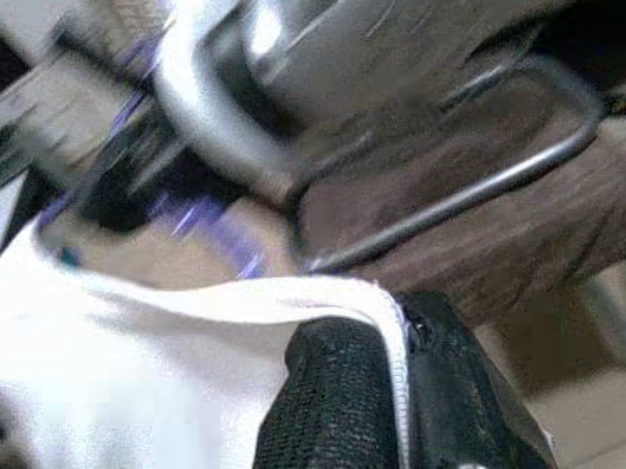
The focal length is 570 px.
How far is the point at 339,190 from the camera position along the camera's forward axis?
861mm

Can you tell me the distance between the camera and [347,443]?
0.192 ft

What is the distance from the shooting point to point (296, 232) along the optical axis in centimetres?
83.3

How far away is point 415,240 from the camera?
0.708m

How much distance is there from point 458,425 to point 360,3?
0.376ft

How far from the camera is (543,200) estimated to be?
0.660 meters

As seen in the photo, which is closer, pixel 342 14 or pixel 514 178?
pixel 342 14

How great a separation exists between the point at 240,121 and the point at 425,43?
61 millimetres

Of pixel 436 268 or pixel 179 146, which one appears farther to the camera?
pixel 436 268

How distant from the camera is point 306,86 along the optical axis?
169mm

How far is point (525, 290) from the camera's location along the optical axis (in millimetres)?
697

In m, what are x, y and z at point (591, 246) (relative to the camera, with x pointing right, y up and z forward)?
(0.337, -0.015, 0.667)

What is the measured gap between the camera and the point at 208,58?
18.1cm

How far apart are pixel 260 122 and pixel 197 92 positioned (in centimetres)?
2.1

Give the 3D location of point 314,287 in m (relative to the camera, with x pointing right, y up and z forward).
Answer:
(0.000, -0.008, 0.085)

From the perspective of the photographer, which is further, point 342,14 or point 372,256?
point 372,256

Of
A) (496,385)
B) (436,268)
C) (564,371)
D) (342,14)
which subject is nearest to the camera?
(496,385)

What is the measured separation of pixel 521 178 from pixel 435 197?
0.379ft

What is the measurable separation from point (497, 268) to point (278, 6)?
1.882 ft

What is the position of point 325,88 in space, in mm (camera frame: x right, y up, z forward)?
(4, 43, 170)

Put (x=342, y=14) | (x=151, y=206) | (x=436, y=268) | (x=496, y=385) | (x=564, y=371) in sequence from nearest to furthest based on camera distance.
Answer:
(x=496, y=385) < (x=342, y=14) < (x=151, y=206) < (x=436, y=268) < (x=564, y=371)

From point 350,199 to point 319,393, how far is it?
0.774m

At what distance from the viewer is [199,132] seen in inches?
7.00
